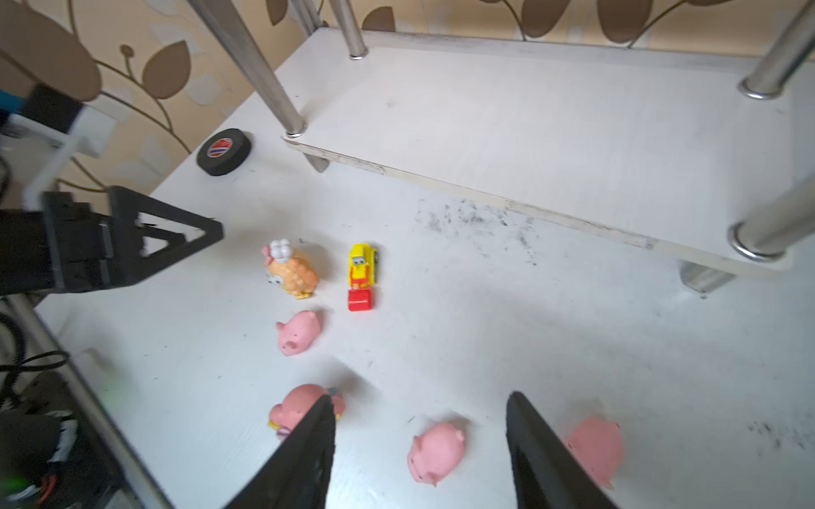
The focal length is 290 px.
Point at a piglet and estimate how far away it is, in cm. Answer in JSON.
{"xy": [434, 452], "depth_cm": 22.3}
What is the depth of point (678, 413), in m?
0.220
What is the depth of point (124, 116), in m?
0.506
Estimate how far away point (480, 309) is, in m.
0.292
